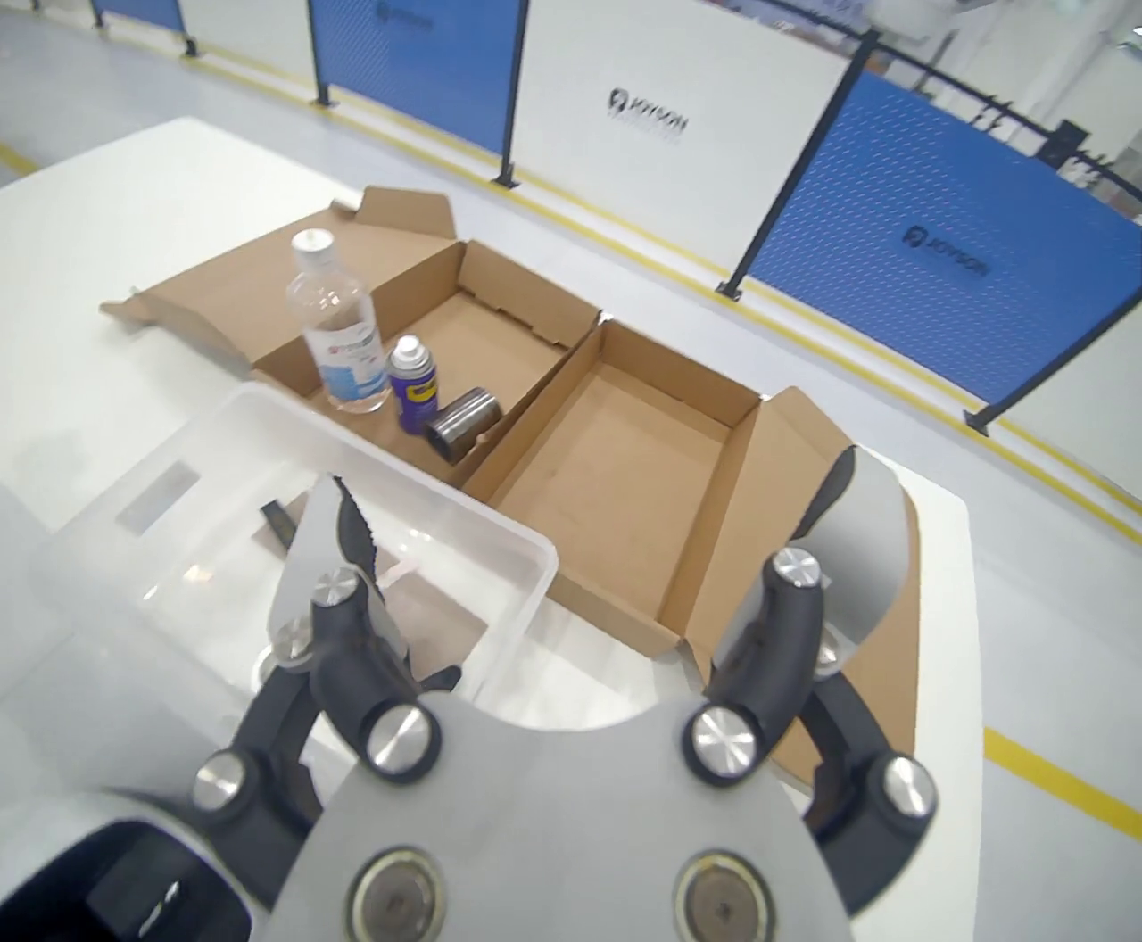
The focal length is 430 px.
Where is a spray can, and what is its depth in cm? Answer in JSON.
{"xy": [410, 361], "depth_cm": 37.6}
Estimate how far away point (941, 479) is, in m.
1.808
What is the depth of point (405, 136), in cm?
260.7
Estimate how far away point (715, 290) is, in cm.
228.9
